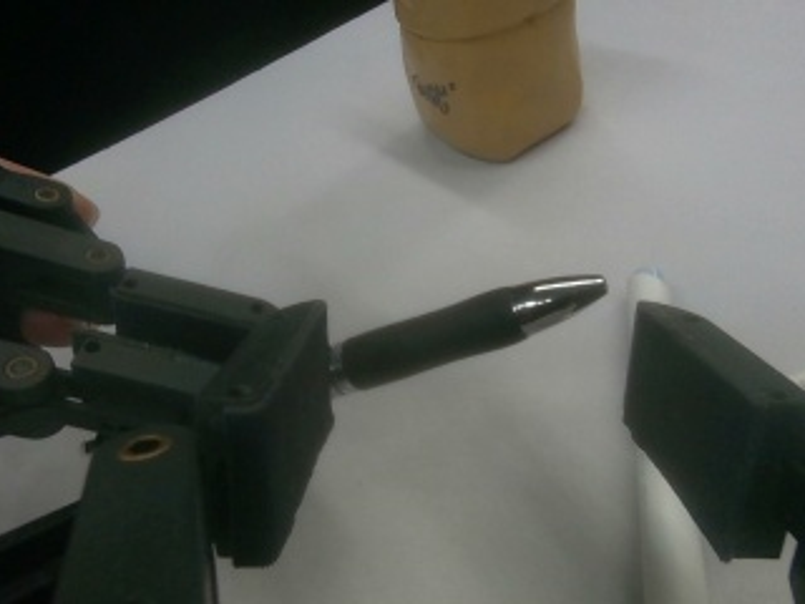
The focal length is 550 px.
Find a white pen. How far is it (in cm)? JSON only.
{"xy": [670, 539], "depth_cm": 12.1}
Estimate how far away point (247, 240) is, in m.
0.26
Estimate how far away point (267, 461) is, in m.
0.07
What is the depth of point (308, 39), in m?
0.46
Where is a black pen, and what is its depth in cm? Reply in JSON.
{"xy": [494, 320], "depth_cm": 10.2}
